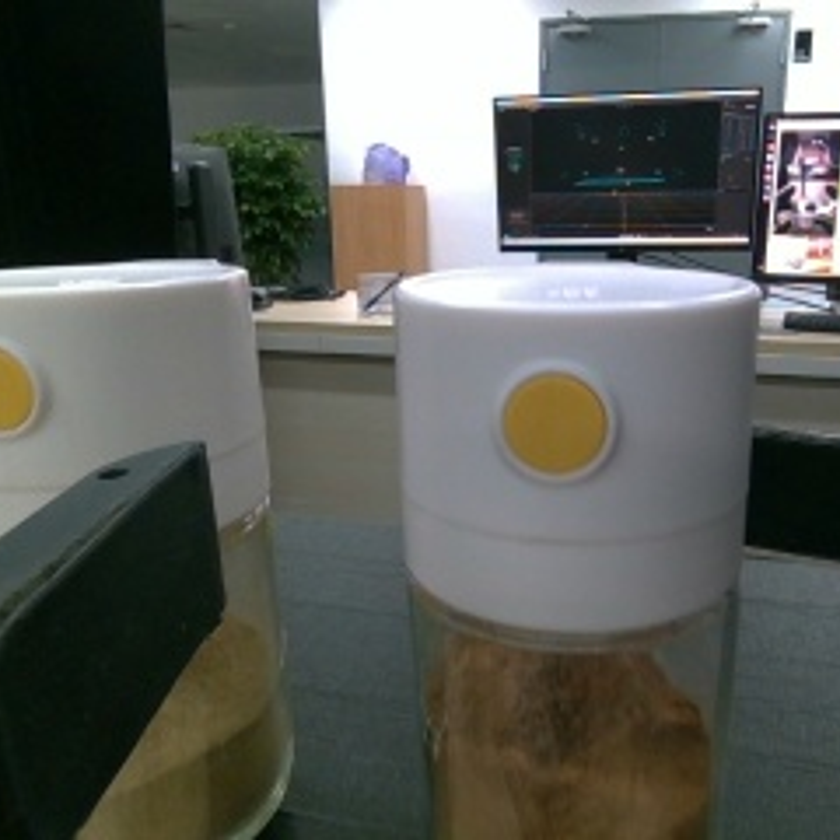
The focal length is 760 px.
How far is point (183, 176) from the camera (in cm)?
192.5
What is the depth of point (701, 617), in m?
0.116
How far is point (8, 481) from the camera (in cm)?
12.5
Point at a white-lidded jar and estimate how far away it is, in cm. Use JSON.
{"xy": [575, 362], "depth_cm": 9.8}
